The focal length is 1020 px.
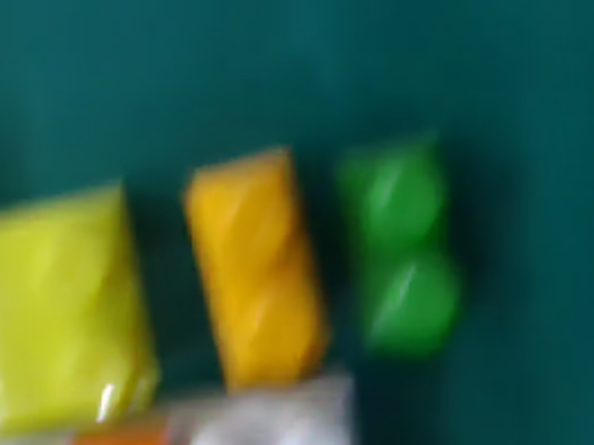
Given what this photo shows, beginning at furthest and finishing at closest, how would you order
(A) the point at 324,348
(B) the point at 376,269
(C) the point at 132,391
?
1. (A) the point at 324,348
2. (B) the point at 376,269
3. (C) the point at 132,391

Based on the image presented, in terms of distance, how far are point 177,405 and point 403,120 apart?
0.422 feet

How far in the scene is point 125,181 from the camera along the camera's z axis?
13.91 inches

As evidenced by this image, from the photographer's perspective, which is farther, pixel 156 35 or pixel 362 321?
pixel 362 321

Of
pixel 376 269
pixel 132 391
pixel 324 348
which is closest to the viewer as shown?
pixel 132 391

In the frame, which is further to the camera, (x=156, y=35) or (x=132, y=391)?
(x=156, y=35)

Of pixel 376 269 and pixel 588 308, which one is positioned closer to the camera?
pixel 376 269

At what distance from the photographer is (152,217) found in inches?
14.02

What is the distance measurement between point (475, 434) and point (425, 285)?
0.263ft

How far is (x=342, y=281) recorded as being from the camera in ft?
1.216

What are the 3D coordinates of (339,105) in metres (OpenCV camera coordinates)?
(0.015, -0.041, 0.363)

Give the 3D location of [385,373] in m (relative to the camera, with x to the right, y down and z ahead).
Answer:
(0.032, 0.055, 0.378)

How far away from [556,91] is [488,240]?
0.191 feet

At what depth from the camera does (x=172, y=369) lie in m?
0.364

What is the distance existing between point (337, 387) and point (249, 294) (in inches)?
2.58

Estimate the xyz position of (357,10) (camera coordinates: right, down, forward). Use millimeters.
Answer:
(21, -74, 360)

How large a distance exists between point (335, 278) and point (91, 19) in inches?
4.95

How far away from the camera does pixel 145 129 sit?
35.2 cm

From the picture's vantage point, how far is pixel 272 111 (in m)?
0.359

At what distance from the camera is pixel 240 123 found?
0.358m

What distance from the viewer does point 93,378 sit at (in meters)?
0.301

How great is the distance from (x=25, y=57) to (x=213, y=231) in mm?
95

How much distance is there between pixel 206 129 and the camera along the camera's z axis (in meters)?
0.356
